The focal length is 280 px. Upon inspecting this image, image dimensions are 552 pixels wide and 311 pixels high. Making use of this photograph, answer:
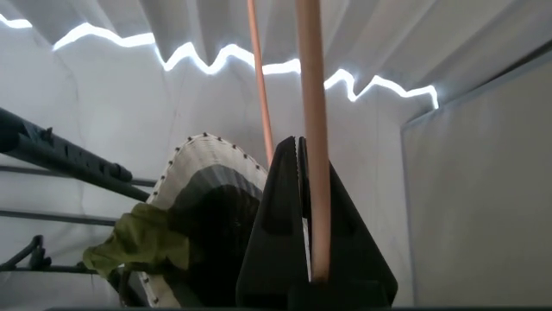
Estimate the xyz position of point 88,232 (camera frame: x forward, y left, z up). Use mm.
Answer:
(913, 622, -257)

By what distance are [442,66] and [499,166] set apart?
16.80 inches

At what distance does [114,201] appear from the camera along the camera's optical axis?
94.5 centimetres

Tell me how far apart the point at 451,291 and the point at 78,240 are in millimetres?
1224

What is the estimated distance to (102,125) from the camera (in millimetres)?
1011

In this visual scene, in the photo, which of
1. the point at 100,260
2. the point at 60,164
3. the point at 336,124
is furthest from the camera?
the point at 336,124

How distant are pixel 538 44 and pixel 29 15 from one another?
1616mm

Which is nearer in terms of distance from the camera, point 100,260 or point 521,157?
point 100,260

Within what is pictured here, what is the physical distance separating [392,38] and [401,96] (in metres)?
0.380

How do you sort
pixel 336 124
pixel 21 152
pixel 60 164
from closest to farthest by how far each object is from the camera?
1. pixel 21 152
2. pixel 60 164
3. pixel 336 124

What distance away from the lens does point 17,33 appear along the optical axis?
103.6 centimetres

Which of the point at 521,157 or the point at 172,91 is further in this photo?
the point at 172,91

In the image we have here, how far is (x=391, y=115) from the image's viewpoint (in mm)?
1204

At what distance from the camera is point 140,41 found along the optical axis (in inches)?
42.36

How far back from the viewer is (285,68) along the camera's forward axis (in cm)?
114.8

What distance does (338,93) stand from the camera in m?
1.186

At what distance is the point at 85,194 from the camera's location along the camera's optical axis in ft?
3.079

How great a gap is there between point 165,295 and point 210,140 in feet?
1.084

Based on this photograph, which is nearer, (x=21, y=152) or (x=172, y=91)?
(x=21, y=152)

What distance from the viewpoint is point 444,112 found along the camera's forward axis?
101.5cm

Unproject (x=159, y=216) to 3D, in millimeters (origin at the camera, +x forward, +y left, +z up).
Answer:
(543, 228, -119)

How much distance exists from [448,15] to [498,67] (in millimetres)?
287

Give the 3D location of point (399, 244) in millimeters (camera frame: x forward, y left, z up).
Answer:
(1072, -480, -342)
